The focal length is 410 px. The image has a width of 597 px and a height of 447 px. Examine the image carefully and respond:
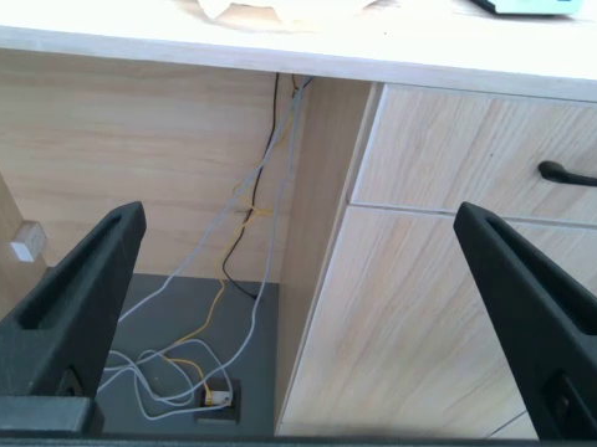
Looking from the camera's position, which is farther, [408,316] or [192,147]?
[192,147]

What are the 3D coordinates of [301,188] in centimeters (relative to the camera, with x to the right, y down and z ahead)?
(0.3, -6.8, 79.9)

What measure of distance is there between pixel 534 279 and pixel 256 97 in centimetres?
77.3

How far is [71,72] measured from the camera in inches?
30.39

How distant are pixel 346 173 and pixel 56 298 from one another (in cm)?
34.4

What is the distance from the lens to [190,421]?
0.970 metres

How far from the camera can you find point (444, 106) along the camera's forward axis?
0.349m

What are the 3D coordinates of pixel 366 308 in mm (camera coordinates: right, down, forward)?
(86, 111, 533)

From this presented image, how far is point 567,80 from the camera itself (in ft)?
1.095

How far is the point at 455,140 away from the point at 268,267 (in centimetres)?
84.8

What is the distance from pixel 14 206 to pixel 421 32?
1.064 m

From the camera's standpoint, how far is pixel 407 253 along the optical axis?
46.0 cm

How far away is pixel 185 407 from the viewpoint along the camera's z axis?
98.5 cm

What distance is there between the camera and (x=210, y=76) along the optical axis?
0.786 metres

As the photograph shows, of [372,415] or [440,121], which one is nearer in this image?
[440,121]

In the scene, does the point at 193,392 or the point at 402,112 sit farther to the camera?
the point at 193,392

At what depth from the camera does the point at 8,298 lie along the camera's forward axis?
0.996m
